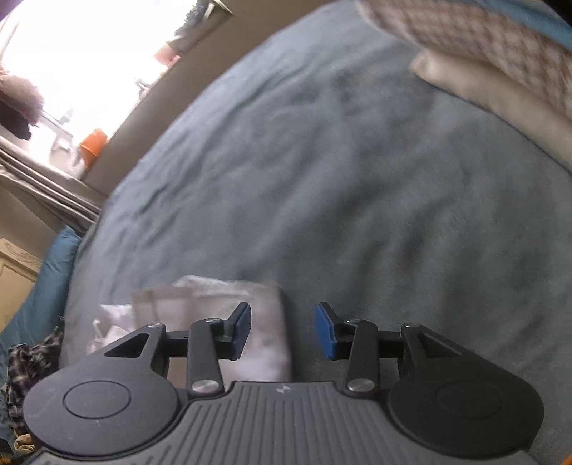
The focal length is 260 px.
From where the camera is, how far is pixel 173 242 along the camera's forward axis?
33.8cm

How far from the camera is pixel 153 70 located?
1.543 meters

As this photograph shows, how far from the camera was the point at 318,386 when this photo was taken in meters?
0.060

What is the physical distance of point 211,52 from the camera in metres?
1.076

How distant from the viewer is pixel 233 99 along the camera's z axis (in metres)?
0.462

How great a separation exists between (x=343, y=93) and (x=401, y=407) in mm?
297

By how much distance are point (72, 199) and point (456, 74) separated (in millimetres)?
1863

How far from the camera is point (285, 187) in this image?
0.797ft

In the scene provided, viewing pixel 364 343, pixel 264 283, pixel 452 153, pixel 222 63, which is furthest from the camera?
pixel 222 63

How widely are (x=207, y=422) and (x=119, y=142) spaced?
5.650 feet

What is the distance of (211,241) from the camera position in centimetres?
27.8

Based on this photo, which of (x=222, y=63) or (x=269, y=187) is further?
(x=222, y=63)

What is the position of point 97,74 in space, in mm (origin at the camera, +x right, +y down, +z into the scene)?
(-1484, -1358, 1412)

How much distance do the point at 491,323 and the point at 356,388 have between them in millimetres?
99

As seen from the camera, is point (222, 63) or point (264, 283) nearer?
point (264, 283)

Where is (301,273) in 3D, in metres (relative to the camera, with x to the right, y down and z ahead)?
(0.014, 0.021, 0.190)

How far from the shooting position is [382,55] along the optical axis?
0.252 metres

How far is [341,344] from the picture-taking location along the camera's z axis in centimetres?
9.1

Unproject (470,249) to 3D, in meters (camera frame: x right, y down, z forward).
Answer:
(0.106, 0.003, 0.124)

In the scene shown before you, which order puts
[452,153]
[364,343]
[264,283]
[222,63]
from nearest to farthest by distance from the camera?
[364,343] < [452,153] < [264,283] < [222,63]

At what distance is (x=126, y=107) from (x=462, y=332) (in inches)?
93.35

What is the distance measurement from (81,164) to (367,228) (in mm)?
2036

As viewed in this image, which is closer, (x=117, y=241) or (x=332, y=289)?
(x=332, y=289)
